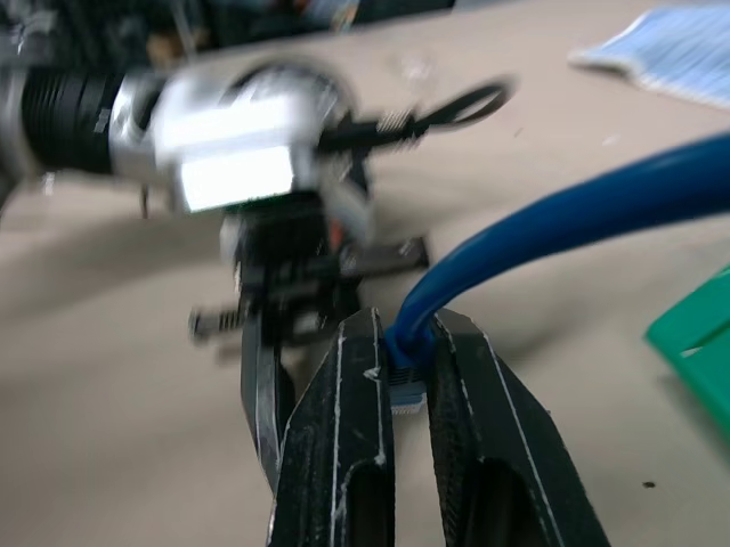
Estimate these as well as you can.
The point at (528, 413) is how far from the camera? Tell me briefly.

The depth is 2.5 inches.

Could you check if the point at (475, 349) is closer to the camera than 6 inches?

yes

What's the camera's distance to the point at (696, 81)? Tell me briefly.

14.3 inches.

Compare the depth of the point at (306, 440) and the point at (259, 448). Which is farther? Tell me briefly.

The point at (259, 448) is more distant.

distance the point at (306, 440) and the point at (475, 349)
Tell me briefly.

My estimate is 1.2 inches.

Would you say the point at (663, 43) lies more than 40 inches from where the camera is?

no

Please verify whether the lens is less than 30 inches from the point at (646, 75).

yes

